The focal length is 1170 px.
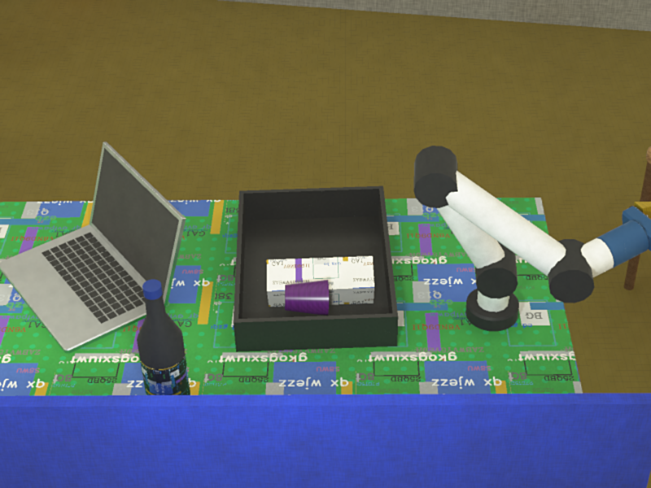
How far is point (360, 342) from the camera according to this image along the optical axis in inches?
85.45

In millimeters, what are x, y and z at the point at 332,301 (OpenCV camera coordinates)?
(13, 110, 2255)

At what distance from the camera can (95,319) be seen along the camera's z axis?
223.5cm

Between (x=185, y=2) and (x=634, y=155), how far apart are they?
74.79 inches

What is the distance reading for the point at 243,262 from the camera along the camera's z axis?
2.355 m

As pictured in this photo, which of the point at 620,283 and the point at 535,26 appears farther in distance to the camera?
the point at 535,26

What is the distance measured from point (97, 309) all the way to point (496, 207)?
79.7 centimetres

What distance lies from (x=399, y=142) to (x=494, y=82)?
0.505 meters

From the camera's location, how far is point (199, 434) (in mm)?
1613

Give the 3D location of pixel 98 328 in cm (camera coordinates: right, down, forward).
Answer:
(-42.8, 16.1, 221.4)

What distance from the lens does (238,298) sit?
2.178 metres

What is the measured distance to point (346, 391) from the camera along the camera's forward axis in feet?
6.866

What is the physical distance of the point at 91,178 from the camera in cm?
373.5

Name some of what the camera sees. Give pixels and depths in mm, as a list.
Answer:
- bottle (161, 347): 1910 mm
- cup (308, 297): 2149 mm

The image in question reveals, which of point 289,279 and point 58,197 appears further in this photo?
point 58,197

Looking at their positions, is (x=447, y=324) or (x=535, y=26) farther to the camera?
(x=535, y=26)

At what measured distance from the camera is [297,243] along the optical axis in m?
2.413

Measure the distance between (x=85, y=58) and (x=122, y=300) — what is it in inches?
88.57
